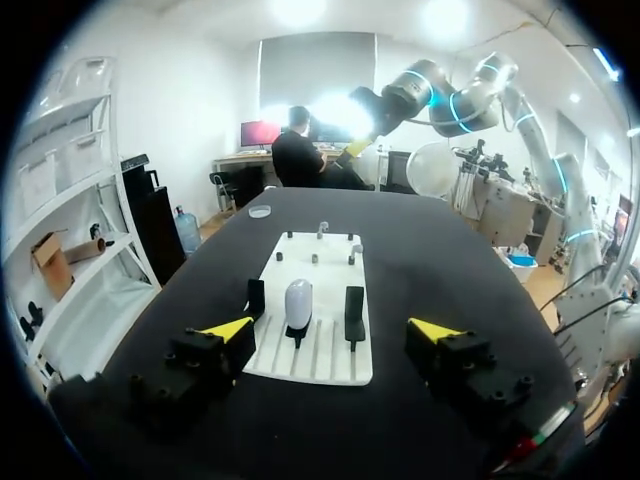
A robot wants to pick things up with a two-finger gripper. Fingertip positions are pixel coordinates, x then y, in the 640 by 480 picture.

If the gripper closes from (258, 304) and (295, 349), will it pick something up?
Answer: No

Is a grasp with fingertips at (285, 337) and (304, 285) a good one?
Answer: Yes

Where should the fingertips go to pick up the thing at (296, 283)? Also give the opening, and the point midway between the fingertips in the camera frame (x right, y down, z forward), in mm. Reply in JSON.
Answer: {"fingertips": [[278, 311], [319, 316]], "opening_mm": 45, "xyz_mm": [-33, 73, 212]}

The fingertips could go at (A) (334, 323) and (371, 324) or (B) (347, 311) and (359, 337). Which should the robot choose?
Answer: A

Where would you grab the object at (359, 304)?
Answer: [[335, 323], [371, 324]]

